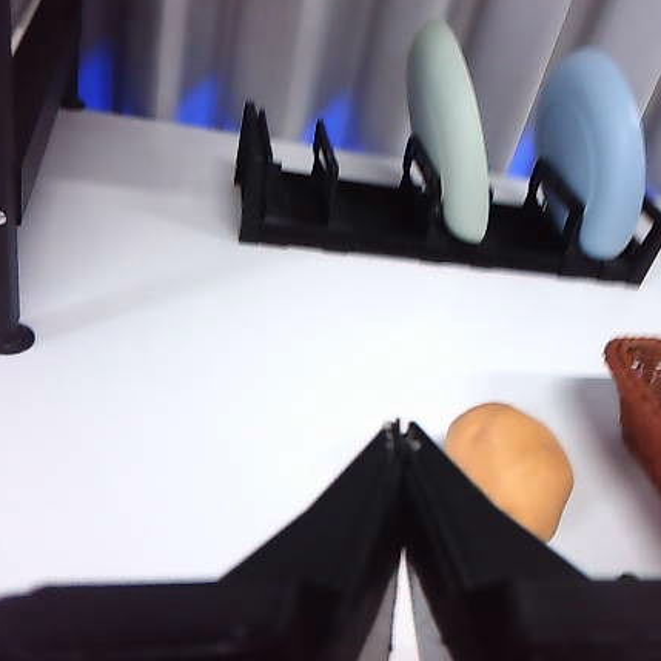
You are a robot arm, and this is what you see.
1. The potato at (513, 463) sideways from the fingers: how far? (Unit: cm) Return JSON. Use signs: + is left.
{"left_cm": -5.8}
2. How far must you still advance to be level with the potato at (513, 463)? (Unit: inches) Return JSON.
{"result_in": 7.7}
